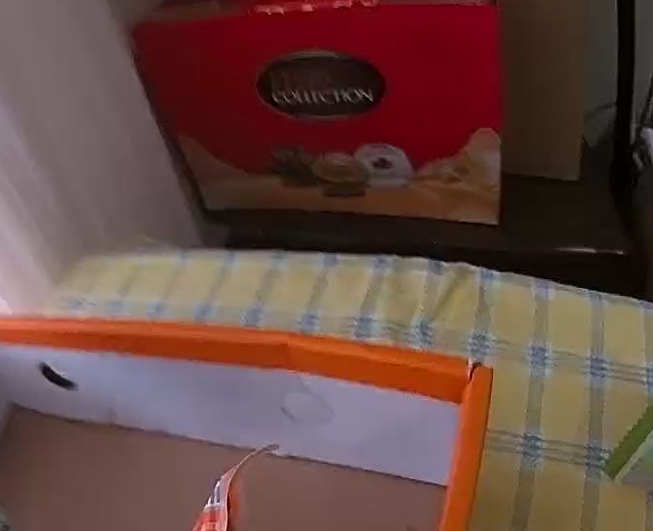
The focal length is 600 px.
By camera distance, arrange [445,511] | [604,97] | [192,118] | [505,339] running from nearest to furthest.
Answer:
1. [445,511]
2. [505,339]
3. [192,118]
4. [604,97]

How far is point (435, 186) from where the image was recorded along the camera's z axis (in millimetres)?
592

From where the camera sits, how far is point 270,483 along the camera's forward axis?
236 millimetres

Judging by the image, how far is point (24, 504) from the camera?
24.2 cm

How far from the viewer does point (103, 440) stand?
263 millimetres

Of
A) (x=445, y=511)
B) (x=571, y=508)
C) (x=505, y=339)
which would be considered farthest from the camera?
(x=505, y=339)

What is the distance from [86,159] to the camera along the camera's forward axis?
1.364 ft

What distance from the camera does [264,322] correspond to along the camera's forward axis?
0.305 meters

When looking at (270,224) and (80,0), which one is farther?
(270,224)

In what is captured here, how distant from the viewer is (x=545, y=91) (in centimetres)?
57.8

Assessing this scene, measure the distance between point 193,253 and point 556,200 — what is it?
43.4 centimetres

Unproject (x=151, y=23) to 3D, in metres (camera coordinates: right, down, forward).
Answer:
(-0.151, -0.237, 0.524)

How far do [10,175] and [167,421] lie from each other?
7.96 inches

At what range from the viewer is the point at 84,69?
1.305 feet

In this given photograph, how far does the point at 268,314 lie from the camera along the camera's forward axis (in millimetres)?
309

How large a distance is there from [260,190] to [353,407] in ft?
1.507

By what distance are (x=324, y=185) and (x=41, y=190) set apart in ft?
1.021

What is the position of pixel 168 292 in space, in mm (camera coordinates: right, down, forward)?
(-90, 14, 335)

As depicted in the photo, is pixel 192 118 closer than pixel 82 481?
No

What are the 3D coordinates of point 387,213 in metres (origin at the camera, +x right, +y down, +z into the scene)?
(0.065, -0.056, 0.626)

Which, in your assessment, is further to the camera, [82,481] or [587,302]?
[587,302]

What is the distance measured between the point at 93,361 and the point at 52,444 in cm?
7.1

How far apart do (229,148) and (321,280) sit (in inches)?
12.90
